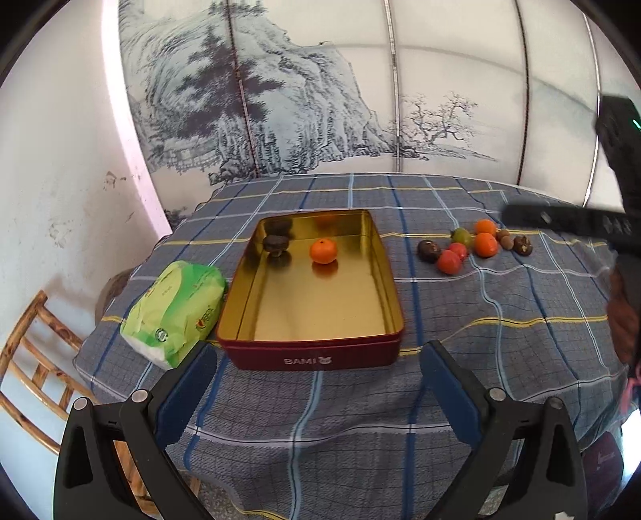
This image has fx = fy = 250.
What is the distance between the camera and the spot at pixel <438, 172>, in cm? A rough figure will do. Leave out the unit. -> 74
What is the depth value of the spot at pixel <398, 144>, in cm? A rough figure will do. Leave out the unit. -> 72
Which of these is closer to the viewer: the spot at pixel <363, 86> or the spot at pixel <111, 213>? -> spot at pixel <363, 86>
